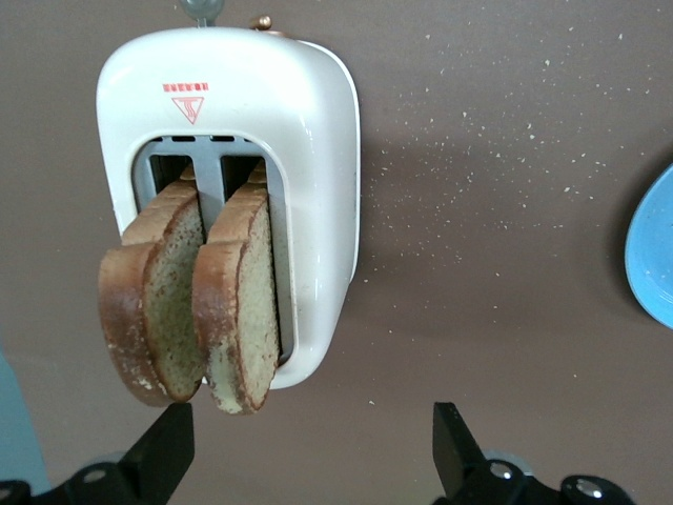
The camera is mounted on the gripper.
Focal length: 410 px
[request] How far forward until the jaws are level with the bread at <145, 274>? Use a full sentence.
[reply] In the gripper's forward direction, the gap from the tips to the bread at <145, 274> measures 19 mm.
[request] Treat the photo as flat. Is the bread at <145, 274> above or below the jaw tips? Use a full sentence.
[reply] In the photo, the bread at <145, 274> is above the jaw tips.
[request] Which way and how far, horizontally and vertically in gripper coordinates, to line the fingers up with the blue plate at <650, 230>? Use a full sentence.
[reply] The alignment correction needed for the blue plate at <650, 230> in the tool frame is 273 mm right and 68 mm up.
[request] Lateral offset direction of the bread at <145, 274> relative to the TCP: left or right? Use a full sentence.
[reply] To center on the bread at <145, 274>, the arm must translate left.
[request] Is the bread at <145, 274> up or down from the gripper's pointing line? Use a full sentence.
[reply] To aim directly at the bread at <145, 274>, the end effector must shift, in its own frame, up.
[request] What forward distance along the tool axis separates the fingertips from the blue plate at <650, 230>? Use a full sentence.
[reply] Only counting the approach direction, the blue plate at <650, 230> is forward of the fingertip plane by 185 mm.
